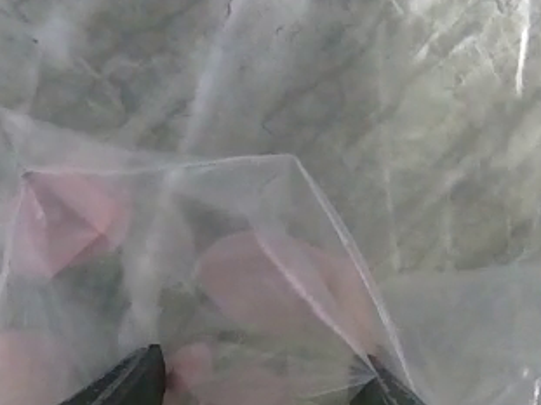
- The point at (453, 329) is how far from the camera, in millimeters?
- roughly 185 mm
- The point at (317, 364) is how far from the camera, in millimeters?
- roughly 160 mm
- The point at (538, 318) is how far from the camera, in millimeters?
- roughly 198 mm
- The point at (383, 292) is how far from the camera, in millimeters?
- roughly 170 mm
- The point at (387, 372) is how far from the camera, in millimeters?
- roughly 129 mm
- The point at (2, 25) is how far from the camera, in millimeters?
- roughly 109 mm
